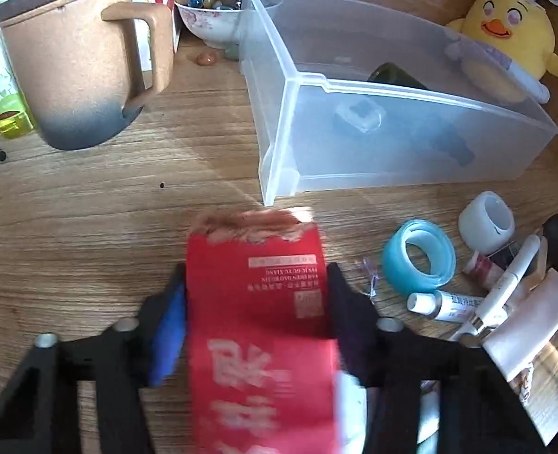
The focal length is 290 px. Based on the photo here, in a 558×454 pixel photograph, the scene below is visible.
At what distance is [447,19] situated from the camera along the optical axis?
0.298 m

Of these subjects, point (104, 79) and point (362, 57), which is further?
point (362, 57)

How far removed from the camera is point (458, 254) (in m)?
0.155

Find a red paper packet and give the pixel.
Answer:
(259, 362)

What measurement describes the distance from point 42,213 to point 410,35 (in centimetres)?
34.3

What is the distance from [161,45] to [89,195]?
9.4 cm

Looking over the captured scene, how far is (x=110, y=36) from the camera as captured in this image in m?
0.105

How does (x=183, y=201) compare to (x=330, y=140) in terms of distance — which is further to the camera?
(x=183, y=201)

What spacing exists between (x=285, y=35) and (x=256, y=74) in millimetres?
98

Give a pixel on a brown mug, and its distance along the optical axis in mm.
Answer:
(73,65), 101 mm

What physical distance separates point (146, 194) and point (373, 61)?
246 mm

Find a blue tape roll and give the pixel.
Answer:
[419,264]

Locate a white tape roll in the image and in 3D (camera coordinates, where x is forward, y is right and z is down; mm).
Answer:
(486, 223), at (142, 128, 1)

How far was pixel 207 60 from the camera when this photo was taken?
0.218 m

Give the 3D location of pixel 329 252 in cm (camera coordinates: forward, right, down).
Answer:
(14.5, 2.6, 1.3)

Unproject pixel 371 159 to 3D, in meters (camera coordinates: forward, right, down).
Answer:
(0.142, 0.049, -0.034)

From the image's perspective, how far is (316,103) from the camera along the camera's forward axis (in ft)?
0.327

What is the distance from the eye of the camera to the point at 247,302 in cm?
10.2

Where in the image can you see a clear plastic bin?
(282, 120)

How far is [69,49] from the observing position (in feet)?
0.304

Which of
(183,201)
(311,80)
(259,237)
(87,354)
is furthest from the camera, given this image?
(183,201)

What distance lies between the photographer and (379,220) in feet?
0.522

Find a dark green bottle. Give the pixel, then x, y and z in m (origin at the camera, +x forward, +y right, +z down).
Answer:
(394,76), at (0.181, 0.089, -0.110)
